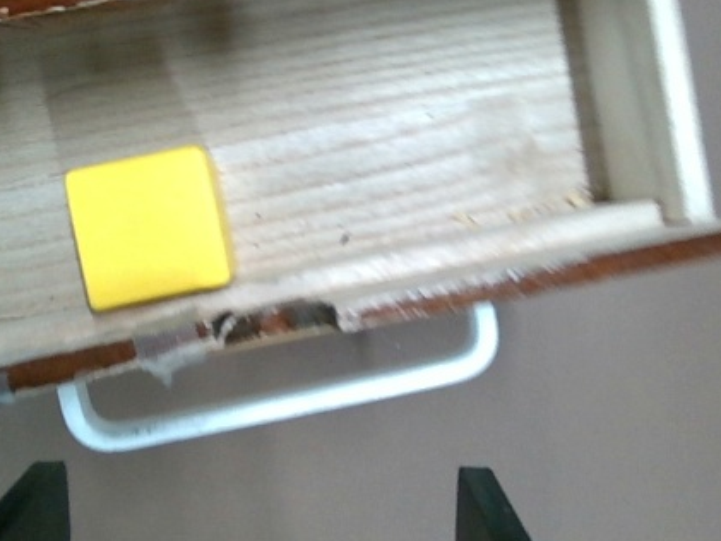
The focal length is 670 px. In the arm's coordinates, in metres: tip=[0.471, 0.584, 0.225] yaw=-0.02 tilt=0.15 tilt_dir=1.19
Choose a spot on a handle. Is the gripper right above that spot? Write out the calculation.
Handle: pixel (274, 404)
Spot straight below the gripper: (269, 407)
Offset right in the picture ≈ 0.002 m
Offset up in the picture ≈ 0.001 m
Picture right, in the arm's axes = (cos(yaw), sin(yaw)) = (cos(-0.02), sin(-0.02)) = (1.000, -0.020)
Picture up, in the arm's axes = (-sin(yaw), cos(yaw)) = (0.020, 1.000)
Move = offset right · picture right + offset up · picture up = 0.002 · (1.000, -0.020) + 0.001 · (0.020, 1.000) = (0.002, 0.001) m
Goal = tip + move = (0.471, 0.584) + (0.002, 0.001) = (0.473, 0.585) m
Distance to move = √(0.002² + 0.001²) = 0.002 m
Lined up (within 0.02 m)? 0.002 < 0.02, so yes
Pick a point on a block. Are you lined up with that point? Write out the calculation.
Block: pixel (149, 228)
Spot straight below the gripper: (269, 407)
Offset right in the picture ≈ -0.040 m
Offset up in the picture ≈ 0.067 m
Picture right, in the arm's axes = (cos(yaw), sin(yaw)) = (cos(-0.02), sin(-0.02)) = (1.000, -0.020)
Picture up, in the arm's axes = (-sin(yaw), cos(yaw)) = (0.020, 1.000)
Move = offset right · picture right + offset up · picture up = -0.040 · (1.000, -0.020) + 0.067 · (0.020, 1.000) = (-0.039, 0.068) m
Goal = tip + move = (0.471, 0.584) + (-0.039, 0.068) = (0.432, 0.652) m
Distance to move = √((-0.039)² + 0.068²) = 0.078 m
Lined up (within 0.02 m)? 0.078 ≥ 0.02, so no
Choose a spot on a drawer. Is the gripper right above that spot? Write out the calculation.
Drawer: pixel (362, 120)
Spot straight below the gripper: (269, 407)
Offset right in the picture ≈ 0.040 m
Offset up in the picture ≈ 0.114 m
Picture right, in the arm's axes = (cos(yaw), sin(yaw)) = (cos(-0.02), sin(-0.02)) = (1.000, -0.020)
Picture up, in the arm's axes = (-sin(yaw), cos(yaw)) = (0.020, 1.000)
Move = offset right · picture right + offset up · picture up = 0.040 · (1.000, -0.020) + 0.114 · (0.020, 1.000) = (0.042, 0.113) m
Goal = tip + move = (0.471, 0.584) + (0.042, 0.113) = (0.513, 0.697) m
Distance to move = √(0.042² + 0.113²) = 0.121 m
Lined up (within 0.02 m)? 0.121 ≥ 0.02, so no
